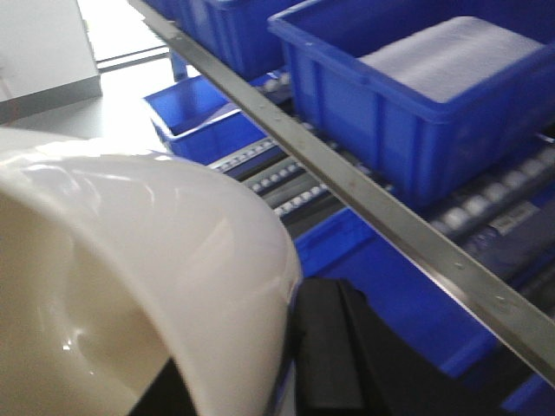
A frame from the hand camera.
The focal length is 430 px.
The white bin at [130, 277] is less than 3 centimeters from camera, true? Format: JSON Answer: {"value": false}
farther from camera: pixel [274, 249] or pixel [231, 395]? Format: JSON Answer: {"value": "pixel [274, 249]"}
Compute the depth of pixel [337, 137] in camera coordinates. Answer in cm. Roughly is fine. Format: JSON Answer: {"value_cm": 70}
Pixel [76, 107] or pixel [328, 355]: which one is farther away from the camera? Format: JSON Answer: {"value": "pixel [76, 107]"}
